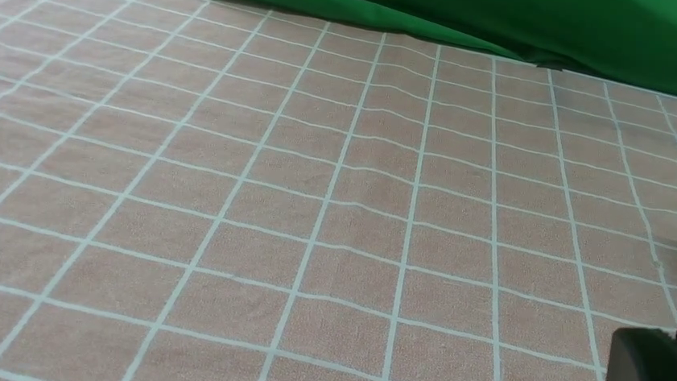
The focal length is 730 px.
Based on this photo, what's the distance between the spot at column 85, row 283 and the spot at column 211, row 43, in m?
0.270m

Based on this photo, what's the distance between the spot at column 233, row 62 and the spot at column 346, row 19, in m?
0.133m

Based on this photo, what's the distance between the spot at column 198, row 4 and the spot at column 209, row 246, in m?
0.311m

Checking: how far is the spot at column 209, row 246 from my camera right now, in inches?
14.6in

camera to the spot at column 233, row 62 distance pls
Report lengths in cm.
54.3cm

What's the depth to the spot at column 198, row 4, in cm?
61.8cm

